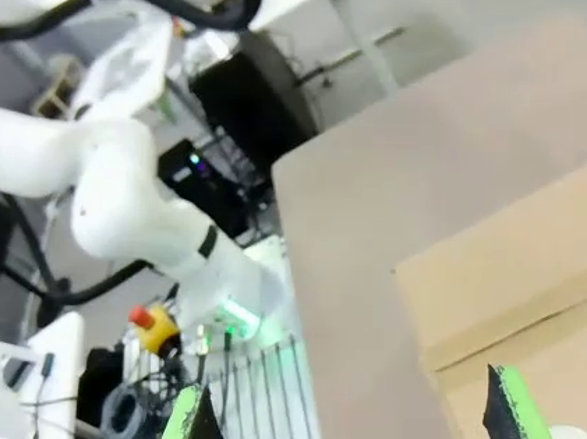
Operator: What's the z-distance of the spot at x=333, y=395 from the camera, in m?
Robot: 0.557 meters.
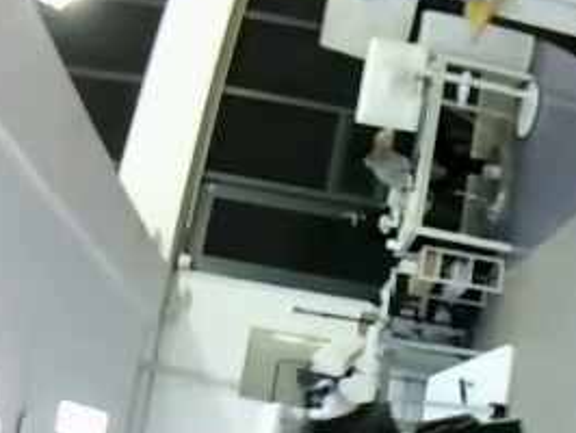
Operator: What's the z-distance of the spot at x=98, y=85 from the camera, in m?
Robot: 5.652 meters.
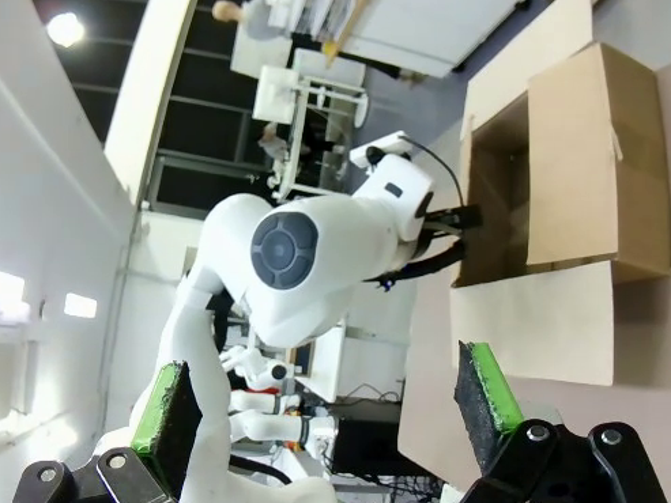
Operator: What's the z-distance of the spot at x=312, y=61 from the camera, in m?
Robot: 4.262 meters.
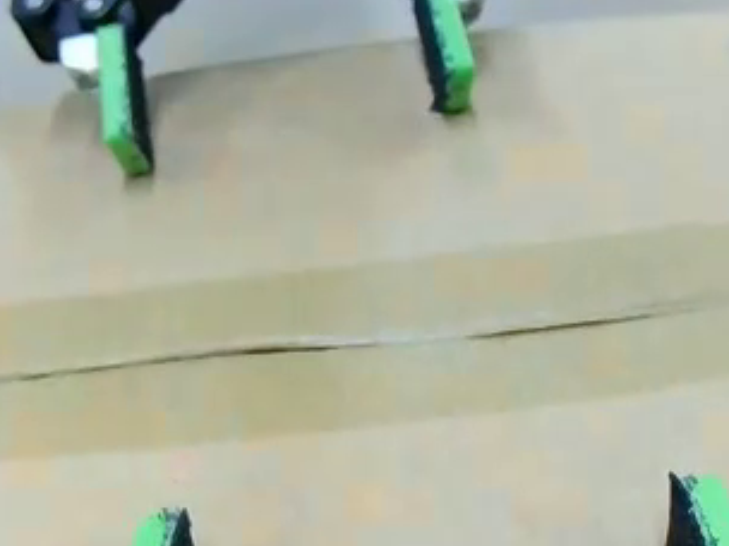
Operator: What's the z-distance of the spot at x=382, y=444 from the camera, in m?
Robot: 0.167 meters.
